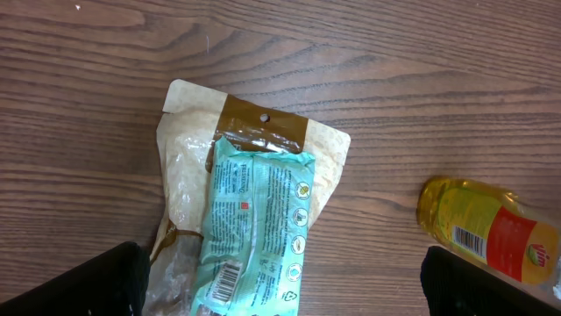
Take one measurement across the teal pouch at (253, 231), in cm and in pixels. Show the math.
Actual span: about 7.4 cm
Opposite edges: (203, 225), (306, 239)
Span in the image = sqrt((306 - 203)^2 + (239 - 225)^2) = 104 px
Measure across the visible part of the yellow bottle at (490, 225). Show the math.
Actual span: about 5.8 cm
Opposite edges: (475, 259), (506, 190)
Span in the image = sqrt((506 - 475)^2 + (259 - 190)^2) = 76 px
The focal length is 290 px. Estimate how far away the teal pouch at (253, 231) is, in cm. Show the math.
Depth = focal length * actual span / span in the image = 290 * 7.4 / 104 = 20.6 cm
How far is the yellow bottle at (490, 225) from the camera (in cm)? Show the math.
Depth = focal length * actual span / span in the image = 290 * 5.8 / 76 = 22.1 cm
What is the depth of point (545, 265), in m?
0.178
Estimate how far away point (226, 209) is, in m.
0.200
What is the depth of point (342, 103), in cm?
24.6
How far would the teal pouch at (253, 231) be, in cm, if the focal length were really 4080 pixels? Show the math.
Depth = focal length * actual span / span in the image = 4080 * 7.4 / 104 = 290.3 cm
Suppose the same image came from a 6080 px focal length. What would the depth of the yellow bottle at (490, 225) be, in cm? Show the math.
Depth = focal length * actual span / span in the image = 6080 * 5.8 / 76 = 464.0 cm
